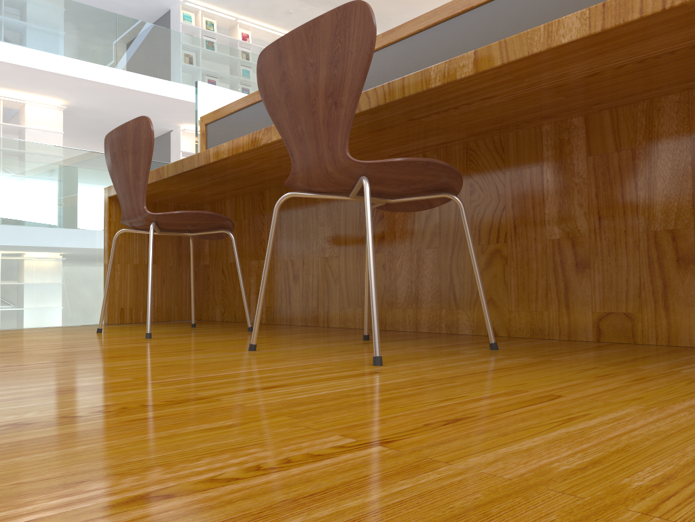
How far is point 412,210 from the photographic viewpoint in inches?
58.5

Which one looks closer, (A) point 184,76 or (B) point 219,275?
(B) point 219,275

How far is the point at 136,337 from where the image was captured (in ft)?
6.07

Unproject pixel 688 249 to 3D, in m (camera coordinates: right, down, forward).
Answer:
(0.74, -0.02, 1.31)

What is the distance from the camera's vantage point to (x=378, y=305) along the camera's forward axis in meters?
2.02

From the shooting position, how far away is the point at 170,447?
53cm

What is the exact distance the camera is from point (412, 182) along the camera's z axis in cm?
126

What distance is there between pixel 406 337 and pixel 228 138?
159cm

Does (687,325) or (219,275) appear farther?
(219,275)

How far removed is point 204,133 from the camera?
3.01 meters

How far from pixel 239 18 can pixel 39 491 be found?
421 inches

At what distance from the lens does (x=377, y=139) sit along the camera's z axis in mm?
1700

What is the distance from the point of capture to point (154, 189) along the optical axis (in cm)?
246

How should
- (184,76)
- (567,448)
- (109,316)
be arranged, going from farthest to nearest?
1. (184,76)
2. (109,316)
3. (567,448)

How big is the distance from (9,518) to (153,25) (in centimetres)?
873

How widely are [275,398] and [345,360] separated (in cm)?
41

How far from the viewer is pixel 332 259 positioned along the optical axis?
220 centimetres

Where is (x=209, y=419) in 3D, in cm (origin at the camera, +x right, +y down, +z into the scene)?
(-15, 17, 64)

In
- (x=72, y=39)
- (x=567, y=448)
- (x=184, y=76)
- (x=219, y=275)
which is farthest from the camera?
(x=184, y=76)

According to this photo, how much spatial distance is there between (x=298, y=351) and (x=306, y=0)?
9.26 meters

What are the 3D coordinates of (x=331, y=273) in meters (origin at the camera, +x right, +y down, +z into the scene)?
(-0.06, 0.05, 2.20)

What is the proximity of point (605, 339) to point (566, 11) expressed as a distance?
86cm

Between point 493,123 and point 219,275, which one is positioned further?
point 219,275
